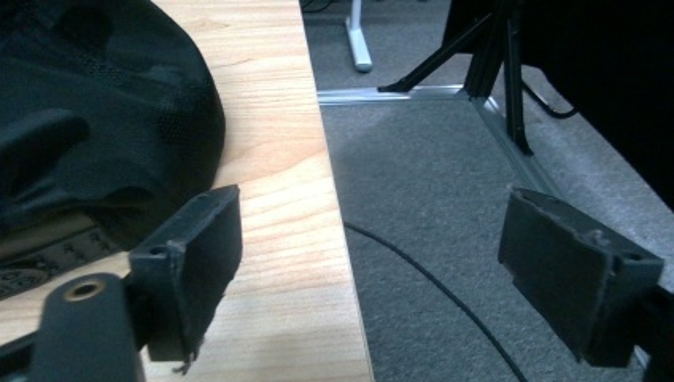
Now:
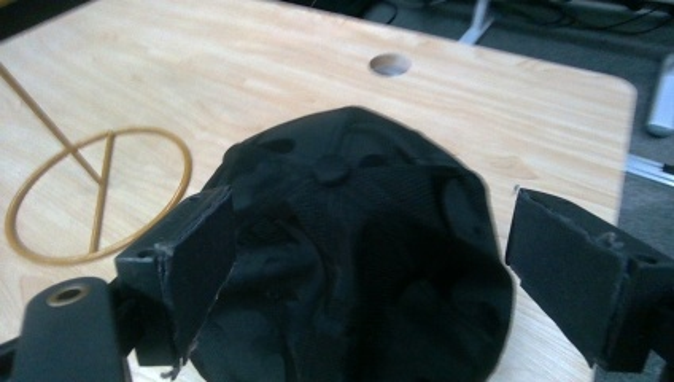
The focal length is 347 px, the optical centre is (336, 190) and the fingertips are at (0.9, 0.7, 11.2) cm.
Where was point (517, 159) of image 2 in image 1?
[206, 20]
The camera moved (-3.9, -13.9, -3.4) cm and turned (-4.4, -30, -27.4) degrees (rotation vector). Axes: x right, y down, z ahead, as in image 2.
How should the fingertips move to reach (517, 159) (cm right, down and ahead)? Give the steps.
In image 1: (206, 20)
Lens distortion: small
With the camera's turn undone = (206, 20) rotated by (4.4, 30, 27.4) degrees = (490, -14)
Disparity in y = -14 − 159 = -173 px
Pixels from centre = -14 − 190 = -204 px
Depth = (focal length × move down − pixels from centre × move ahead) ÷ disparity = (347 × (-13.9) − (-204) × (-3.4)) ÷ (-173) = (-4823.3 − 693.6) ÷ (-173) = -5516.9 ÷ (-173) = 31.9 cm
Right of the camera = (x − centre x) × depth ÷ focal length = (517 − 336) × 31.9 ÷ 347 = 16.6 cm
Down from the camera = (y − centre y) × depth ÷ focal length = (159 − 190) × 31.9 ÷ 347 = -2.8 cm
From the fingertips = (right, down, depth) − fingertips = (16.6, -2.8, 31.9) − (0.9, 0.7, 11.2) = (15.7, -3.5, 20.7) cm
Between the fingers? no
